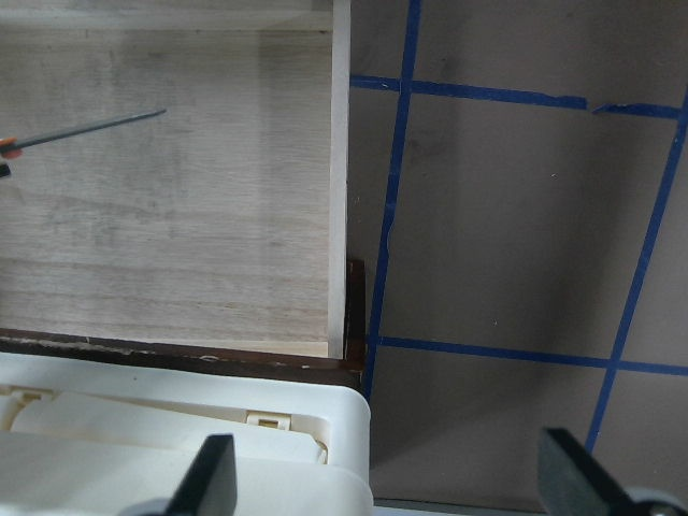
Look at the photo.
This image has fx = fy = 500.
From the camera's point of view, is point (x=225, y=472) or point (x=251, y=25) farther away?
Point (x=251, y=25).
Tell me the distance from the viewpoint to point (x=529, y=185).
~0.437 metres.
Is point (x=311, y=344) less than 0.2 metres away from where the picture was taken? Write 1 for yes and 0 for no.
0
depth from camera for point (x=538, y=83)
~0.412 metres.
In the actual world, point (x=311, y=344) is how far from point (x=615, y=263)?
~0.297 metres.
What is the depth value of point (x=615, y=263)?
~0.454 metres.
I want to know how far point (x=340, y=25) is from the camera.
~0.280 metres.
